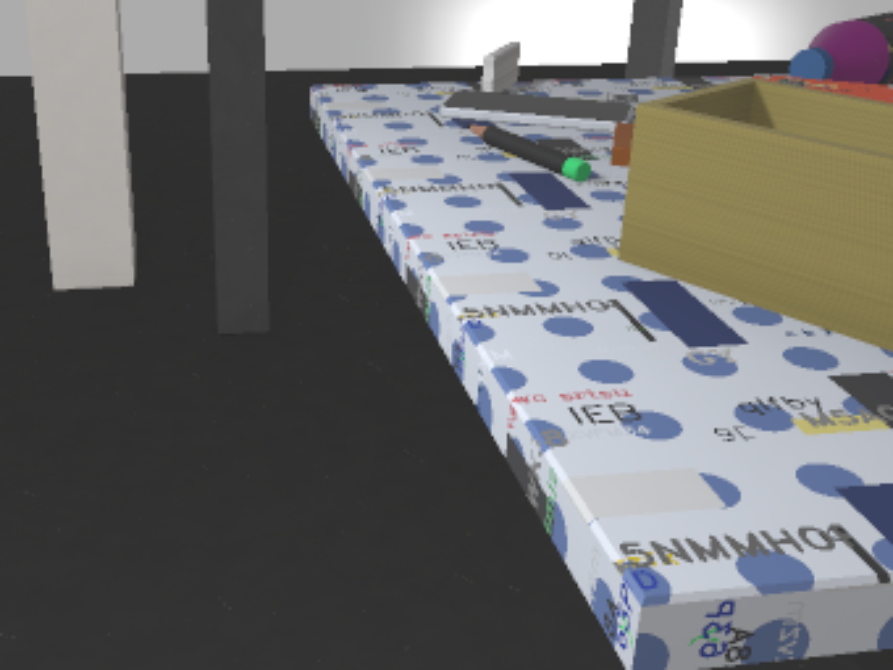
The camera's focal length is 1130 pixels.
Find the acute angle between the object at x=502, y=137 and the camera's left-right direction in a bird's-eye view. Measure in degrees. 57
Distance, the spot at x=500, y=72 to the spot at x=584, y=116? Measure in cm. 11.9
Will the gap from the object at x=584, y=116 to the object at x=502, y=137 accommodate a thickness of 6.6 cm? no
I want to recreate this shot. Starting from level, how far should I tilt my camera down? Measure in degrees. 24
